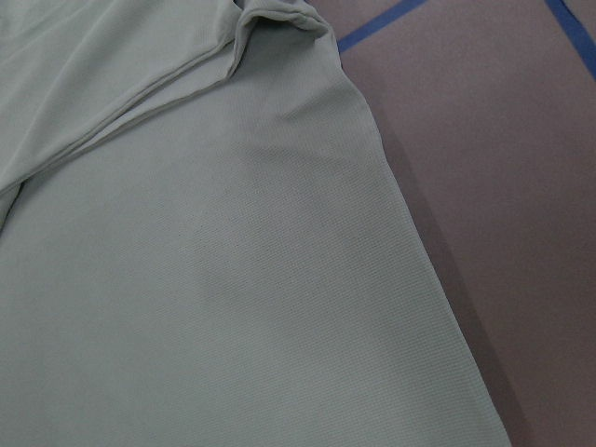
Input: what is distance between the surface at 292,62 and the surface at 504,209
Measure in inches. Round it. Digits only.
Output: 7
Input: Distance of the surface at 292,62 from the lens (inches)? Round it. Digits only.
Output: 13
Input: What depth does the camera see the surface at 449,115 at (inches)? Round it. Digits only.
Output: 11
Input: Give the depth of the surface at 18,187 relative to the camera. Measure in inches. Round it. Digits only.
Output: 17
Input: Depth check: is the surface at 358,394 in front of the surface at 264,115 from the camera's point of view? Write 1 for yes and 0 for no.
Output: 1
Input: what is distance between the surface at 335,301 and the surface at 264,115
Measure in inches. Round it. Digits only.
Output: 6
